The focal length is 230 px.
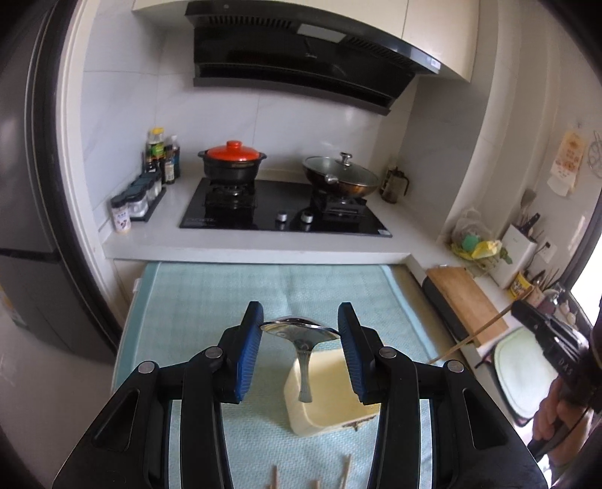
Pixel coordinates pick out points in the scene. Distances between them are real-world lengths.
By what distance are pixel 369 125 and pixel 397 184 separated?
339 millimetres

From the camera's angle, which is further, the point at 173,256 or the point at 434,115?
the point at 434,115

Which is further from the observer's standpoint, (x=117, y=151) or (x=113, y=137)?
(x=117, y=151)

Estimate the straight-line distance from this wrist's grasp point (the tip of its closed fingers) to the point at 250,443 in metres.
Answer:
0.361

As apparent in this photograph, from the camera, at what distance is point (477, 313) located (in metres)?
0.541

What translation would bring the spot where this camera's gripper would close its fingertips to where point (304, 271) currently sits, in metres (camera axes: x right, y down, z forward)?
(0.015, 0.030, 0.551)

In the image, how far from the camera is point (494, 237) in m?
0.717

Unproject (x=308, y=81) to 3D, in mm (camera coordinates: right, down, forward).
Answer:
(37, -690, 777)

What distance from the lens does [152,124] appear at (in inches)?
30.37

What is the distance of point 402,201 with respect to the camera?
3.732 ft

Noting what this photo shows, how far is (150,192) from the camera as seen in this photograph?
0.692 metres

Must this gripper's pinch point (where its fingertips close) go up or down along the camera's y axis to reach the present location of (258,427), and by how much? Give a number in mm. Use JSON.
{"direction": "down", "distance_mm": 287}

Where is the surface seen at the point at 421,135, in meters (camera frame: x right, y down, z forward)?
(0.615, -0.571, 0.948)

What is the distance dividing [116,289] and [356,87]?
1.211 m

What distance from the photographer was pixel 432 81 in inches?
30.97

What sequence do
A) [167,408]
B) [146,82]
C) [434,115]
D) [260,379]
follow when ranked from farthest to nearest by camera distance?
[434,115], [146,82], [260,379], [167,408]

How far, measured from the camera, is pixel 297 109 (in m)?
0.933

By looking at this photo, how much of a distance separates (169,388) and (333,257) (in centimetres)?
66.9

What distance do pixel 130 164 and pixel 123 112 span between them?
8.44 inches

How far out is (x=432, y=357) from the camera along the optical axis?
1.633ft

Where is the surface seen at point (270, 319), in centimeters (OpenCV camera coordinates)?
(-6.9, 16.7, 53.2)

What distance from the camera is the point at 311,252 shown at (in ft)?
2.243

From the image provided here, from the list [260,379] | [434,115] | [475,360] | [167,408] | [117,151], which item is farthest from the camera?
[434,115]

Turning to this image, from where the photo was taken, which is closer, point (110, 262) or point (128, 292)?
point (110, 262)

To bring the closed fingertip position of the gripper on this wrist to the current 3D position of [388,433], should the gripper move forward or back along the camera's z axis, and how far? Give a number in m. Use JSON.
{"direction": "back", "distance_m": 0.089}

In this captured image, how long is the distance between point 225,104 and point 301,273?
80.6cm

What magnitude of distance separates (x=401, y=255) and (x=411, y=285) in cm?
11.4
